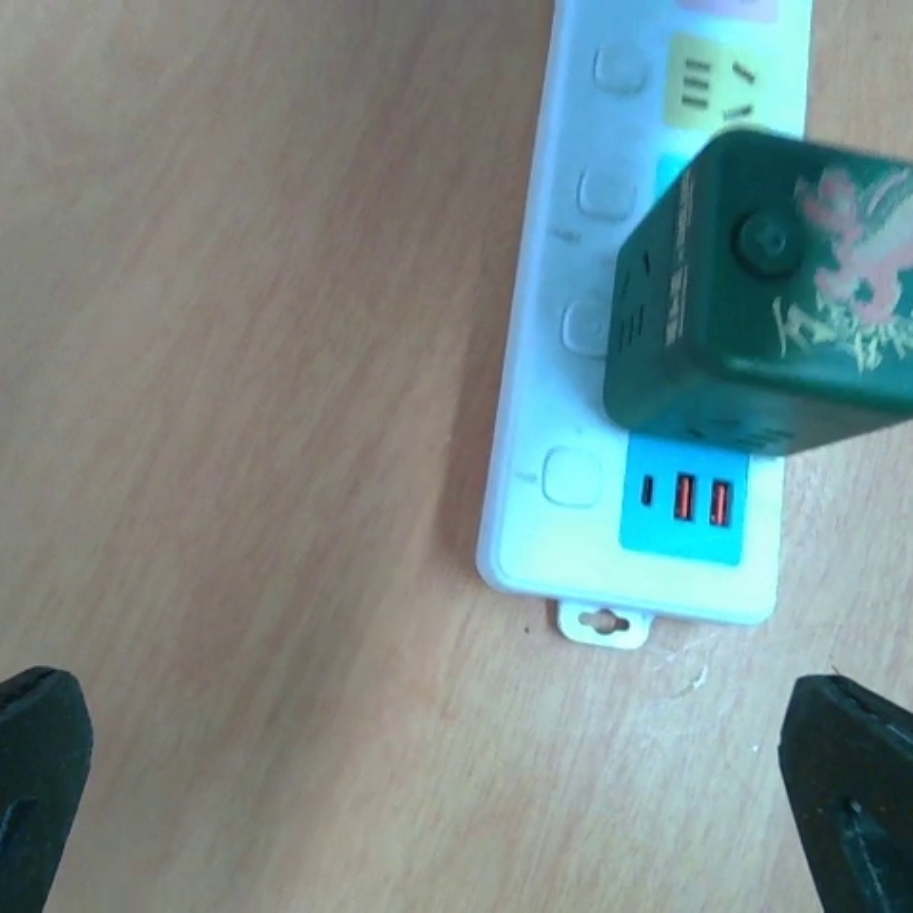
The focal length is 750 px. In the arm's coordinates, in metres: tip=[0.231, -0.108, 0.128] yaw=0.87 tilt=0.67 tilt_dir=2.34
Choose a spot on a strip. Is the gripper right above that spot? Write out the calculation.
Strip: at (588, 343)
Where the gripper would land: (402, 657)
Gap right in the image ≈ 0.048 m
Gap up in the image ≈ 0.085 m
Image right, in the arm's axes = (cos(yaw), sin(yaw)) = (cos(0.87), sin(0.87)) = (0.645, 0.764)
Image up, in the arm's axes = (-sin(yaw), cos(yaw)) = (-0.764, 0.645)
Move = gap right · image right + gap up · image up = 0.048 · (0.645, 0.764) + 0.085 · (-0.764, 0.645) = (-0.034, 0.091) m
Goal = tip + move = (0.231, -0.108) + (-0.034, 0.091) = (0.197, -0.017) m
Length of the move = √((-0.034)² + 0.091²) = 0.097 m
Lined up (within 0.02 m)? 0.097 ≥ 0.02, so no
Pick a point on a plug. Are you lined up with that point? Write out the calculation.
Plug: at (778, 286)
Where the gripper would land: (402, 657)
Gap right in the image ≈ 0.070 m
Gap up in the image ≈ 0.076 m
Image right, in the arm's axes = (cos(yaw), sin(yaw)) = (cos(0.87), sin(0.87)) = (0.645, 0.764)
Image up, in the arm's axes = (-sin(yaw), cos(yaw)) = (-0.764, 0.645)
Move = gap right · image right + gap up · image up = 0.070 · (0.645, 0.764) + 0.076 · (-0.764, 0.645) = (-0.013, 0.103) m
Goal = tip + move = (0.231, -0.108) + (-0.013, 0.103) = (0.218, -0.005) m
Length of the move = √((-0.013)² + 0.103²) = 0.104 m
Lined up (within 0.02 m)? 0.104 ≥ 0.02, so no
